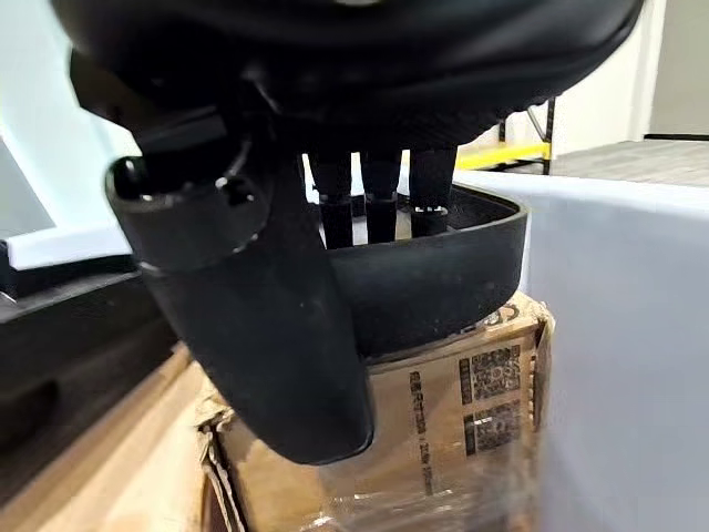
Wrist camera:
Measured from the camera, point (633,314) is 0.11 m away.
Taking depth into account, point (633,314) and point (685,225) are 0.03 m apart.
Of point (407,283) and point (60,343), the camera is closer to point (407,283).
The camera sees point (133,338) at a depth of 0.12 m.
